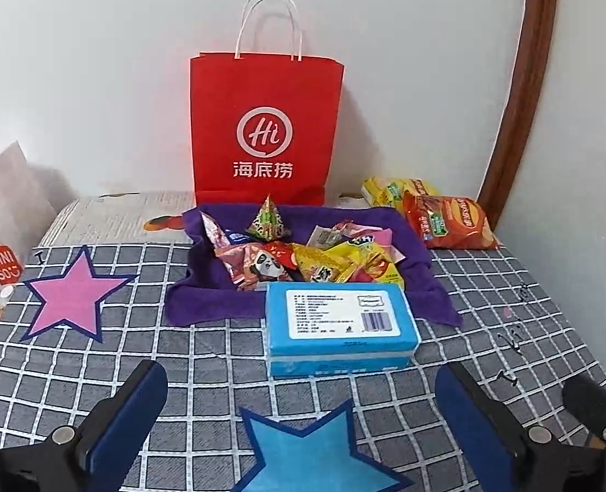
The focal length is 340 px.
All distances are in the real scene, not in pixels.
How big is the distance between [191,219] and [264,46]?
1.073 feet

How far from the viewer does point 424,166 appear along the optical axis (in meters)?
0.72

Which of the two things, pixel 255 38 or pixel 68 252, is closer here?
pixel 68 252

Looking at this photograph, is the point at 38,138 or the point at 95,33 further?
the point at 38,138

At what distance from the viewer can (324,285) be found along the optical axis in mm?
368

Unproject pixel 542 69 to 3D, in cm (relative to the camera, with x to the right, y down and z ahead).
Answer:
(54.5, -41.7, 54.7)

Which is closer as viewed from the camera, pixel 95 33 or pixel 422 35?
pixel 95 33

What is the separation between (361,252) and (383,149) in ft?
1.07

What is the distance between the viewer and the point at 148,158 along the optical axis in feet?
1.92

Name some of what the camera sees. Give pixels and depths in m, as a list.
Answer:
- purple cloth tray (197, 294): 0.369 m
- loose snack packets (312, 256): 0.417 m
- blue star (307, 480): 0.236 m
- red paper bag (266, 130): 0.489 m
- worktop (208, 360): 0.334 m
- blue box (339, 327): 0.323 m

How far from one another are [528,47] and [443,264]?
568 mm

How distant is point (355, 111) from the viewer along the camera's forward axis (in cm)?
61.8

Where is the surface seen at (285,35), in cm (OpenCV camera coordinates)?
(-3.0, -37.0, 50.7)

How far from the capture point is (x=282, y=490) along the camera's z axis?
8.92 inches

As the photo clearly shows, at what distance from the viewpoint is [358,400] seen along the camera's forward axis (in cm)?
31.6

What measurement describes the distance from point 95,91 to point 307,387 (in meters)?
0.60

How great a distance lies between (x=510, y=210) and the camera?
29.10 inches

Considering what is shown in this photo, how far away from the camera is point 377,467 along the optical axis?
25.0cm
